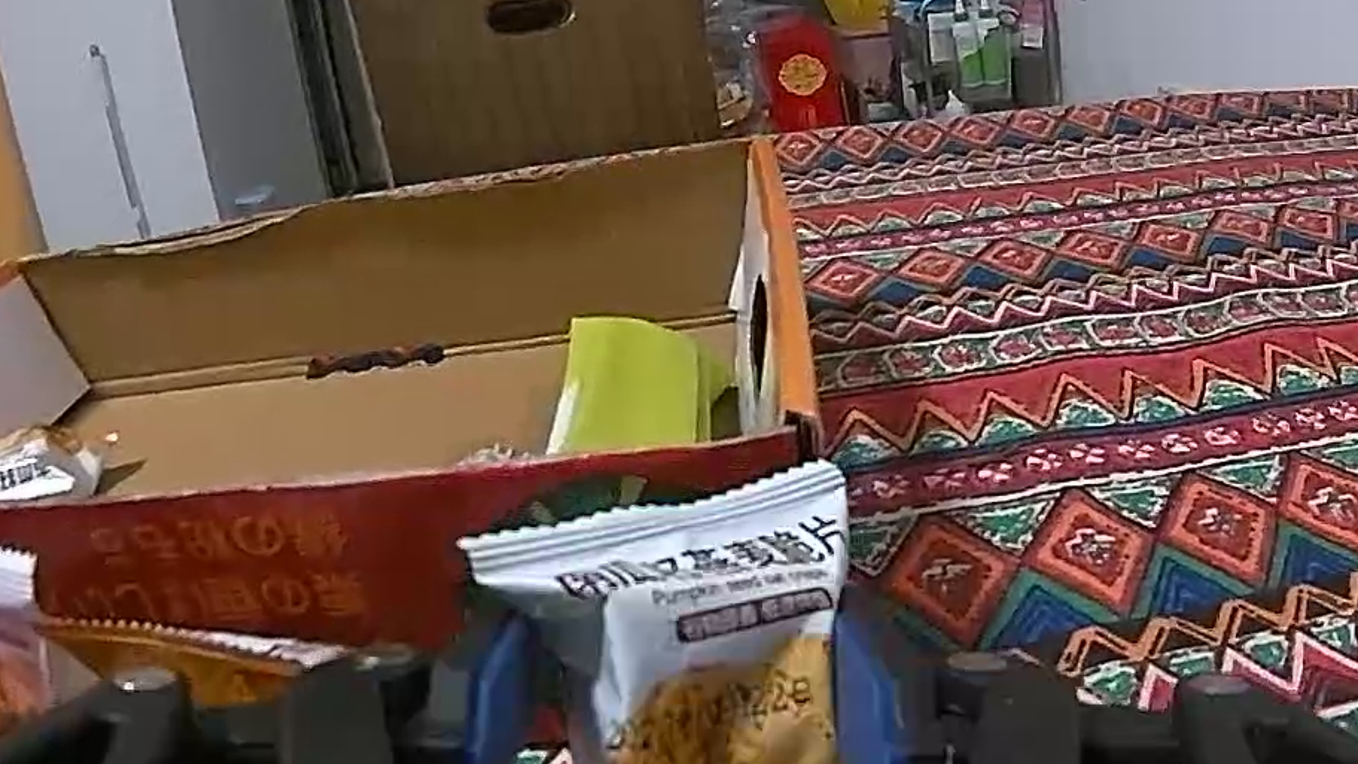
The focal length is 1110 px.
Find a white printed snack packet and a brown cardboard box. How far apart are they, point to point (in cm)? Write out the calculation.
White printed snack packet: at (691, 623), depth ≈ 12.0 cm
Brown cardboard box: at (550, 37), depth ≈ 117.7 cm
Gap across the image ≈ 39.9 cm
Depth gap = 117.7 - 12.0 = 105.7 cm
Total distance = sqrt(gap across the image^2 + depth gap^2) = sqrt(39.9^2 + 105.7^2) = 113.0 cm
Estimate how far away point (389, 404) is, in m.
0.40
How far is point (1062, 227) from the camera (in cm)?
48.0
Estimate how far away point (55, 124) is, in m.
2.65
